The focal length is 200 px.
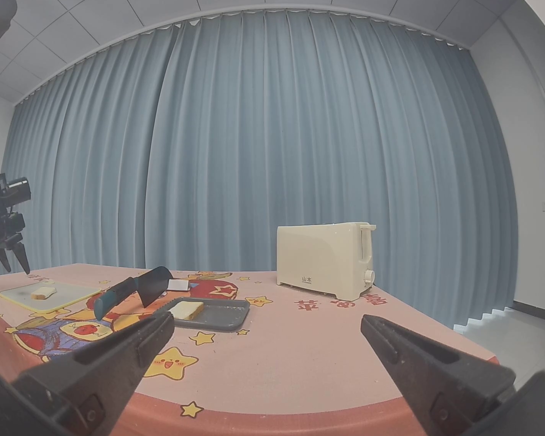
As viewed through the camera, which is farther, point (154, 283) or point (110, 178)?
point (110, 178)

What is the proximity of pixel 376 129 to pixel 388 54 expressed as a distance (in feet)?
2.814

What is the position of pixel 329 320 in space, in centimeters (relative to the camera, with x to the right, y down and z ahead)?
(9.4, 16.8, 30.0)

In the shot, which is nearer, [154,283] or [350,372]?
[350,372]

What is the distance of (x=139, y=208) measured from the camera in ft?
3.939

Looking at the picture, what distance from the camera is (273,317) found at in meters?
0.321

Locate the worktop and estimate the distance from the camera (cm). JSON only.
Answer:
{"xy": [299, 355], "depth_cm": 21.0}

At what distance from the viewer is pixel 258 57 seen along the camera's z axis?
51.99 inches

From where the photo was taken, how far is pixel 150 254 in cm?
117.2

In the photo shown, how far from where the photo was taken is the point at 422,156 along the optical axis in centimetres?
123.2

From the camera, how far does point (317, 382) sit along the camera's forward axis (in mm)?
160

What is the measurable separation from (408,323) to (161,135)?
5.185 ft

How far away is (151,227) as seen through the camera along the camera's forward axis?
3.912 ft

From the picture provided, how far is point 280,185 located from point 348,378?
112.5 cm

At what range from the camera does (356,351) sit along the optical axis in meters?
0.204

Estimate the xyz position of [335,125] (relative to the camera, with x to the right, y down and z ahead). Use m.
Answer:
(0.429, -0.628, 1.259)

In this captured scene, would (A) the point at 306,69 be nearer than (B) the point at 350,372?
No

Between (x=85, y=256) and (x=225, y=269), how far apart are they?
1216 mm
